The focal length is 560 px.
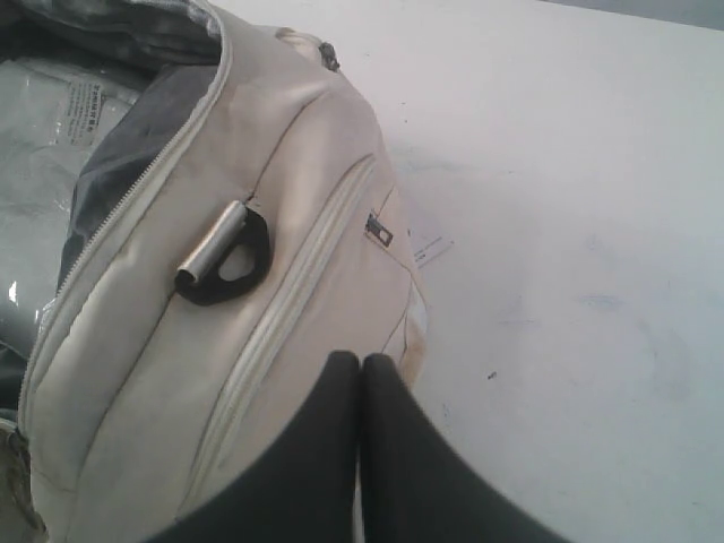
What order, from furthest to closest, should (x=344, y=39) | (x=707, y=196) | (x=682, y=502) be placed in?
(x=344, y=39) > (x=707, y=196) > (x=682, y=502)

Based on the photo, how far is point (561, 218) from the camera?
45.7 centimetres

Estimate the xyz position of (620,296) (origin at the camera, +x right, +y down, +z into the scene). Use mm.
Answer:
(193, 37, 418)

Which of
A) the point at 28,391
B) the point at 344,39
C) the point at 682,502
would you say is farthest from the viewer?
the point at 344,39

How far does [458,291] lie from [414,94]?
0.216 metres

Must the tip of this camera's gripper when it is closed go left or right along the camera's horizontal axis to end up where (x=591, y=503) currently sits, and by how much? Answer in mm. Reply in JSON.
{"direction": "right", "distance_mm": 142}

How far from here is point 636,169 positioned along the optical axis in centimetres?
48.2

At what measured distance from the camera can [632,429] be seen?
36.8 centimetres

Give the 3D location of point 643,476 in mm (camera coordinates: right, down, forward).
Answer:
(177, 144, 352)

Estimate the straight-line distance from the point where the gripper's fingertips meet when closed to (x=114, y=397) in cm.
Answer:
11.9

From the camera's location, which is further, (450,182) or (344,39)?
(344,39)

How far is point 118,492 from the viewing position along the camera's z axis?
19.9cm

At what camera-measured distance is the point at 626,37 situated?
57.3 centimetres

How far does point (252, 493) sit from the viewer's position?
0.222 feet

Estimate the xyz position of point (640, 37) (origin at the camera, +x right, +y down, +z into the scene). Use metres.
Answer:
(0.285, -0.212, 0.572)

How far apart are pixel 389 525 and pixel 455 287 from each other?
0.370 meters

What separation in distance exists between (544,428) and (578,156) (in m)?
0.243

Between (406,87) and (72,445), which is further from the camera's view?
(406,87)

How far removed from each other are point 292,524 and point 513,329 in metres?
0.367

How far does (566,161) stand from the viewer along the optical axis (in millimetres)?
489

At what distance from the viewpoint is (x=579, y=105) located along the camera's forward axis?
524 millimetres

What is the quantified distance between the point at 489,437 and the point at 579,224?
191mm

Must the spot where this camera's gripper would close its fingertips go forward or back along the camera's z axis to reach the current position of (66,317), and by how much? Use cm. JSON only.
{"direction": "forward", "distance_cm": 6.8}

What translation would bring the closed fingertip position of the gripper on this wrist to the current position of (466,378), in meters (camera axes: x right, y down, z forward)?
(0.074, 0.060, 0.269)

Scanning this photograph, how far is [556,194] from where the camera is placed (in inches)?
18.55

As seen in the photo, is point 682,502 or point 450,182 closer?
point 682,502
